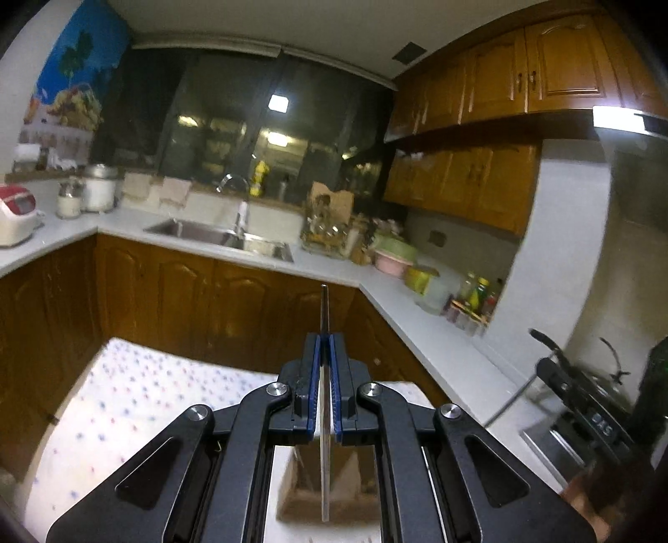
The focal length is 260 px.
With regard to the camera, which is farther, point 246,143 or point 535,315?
point 246,143

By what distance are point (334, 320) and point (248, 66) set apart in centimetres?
188.6

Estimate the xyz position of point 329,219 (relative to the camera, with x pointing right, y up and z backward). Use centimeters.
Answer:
(4.6, 32.4, -151.1)

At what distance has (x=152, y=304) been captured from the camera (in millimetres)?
1111

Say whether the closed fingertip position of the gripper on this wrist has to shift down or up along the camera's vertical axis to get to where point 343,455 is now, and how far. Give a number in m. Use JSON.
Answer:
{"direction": "down", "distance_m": 0.179}

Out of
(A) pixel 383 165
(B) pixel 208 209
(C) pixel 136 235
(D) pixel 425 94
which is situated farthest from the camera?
(A) pixel 383 165

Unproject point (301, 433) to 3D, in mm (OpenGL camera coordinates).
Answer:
(-6, -48, -67)

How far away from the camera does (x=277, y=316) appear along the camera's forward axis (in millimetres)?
1263

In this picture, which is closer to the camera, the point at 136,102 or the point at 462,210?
the point at 462,210

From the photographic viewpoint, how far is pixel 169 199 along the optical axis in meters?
1.425

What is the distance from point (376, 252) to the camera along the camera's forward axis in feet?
5.508

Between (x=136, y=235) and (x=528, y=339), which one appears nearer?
(x=528, y=339)

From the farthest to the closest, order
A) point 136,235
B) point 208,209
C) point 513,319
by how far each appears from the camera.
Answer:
point 208,209
point 136,235
point 513,319

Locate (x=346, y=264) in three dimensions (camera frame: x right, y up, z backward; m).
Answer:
(0.154, 0.061, -1.587)

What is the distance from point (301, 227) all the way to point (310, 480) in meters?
1.533

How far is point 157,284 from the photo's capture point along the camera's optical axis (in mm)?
1085

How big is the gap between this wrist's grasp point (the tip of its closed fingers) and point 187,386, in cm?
42.5

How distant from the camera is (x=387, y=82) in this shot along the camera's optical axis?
156.6 centimetres

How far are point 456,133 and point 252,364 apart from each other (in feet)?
5.310

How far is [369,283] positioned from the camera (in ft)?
4.278

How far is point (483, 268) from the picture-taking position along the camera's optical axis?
45.06 inches

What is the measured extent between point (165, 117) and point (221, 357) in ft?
5.697

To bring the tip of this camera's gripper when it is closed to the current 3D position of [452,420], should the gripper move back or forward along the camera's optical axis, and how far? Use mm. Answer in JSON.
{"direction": "back", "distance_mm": 69}

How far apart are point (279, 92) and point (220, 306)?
5.008ft

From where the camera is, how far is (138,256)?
101.8 cm

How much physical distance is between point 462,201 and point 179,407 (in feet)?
4.068

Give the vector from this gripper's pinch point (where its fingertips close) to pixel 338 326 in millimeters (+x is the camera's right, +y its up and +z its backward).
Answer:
(88, -237, -1215)
